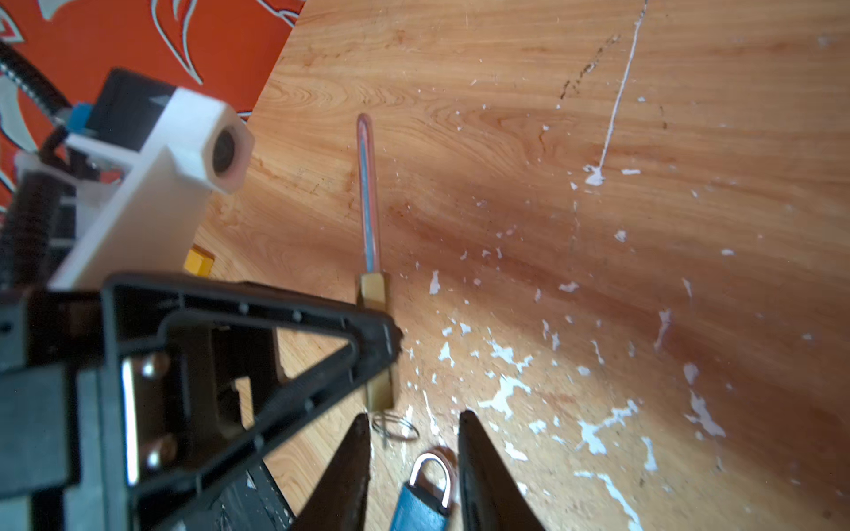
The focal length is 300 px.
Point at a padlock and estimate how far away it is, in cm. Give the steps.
Position in the image: (420, 509)
Edges: (401, 489), (449, 502)
Span in the image = √((449 − 401)² + (502 − 489)²) = 50 px
True span ≈ 3.3 cm
Depth = focal length × true span ÷ span in the image = 300 × 3.3 ÷ 50 = 19.8 cm
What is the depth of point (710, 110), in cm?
18.8
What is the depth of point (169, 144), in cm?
11.4
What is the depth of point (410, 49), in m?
0.356
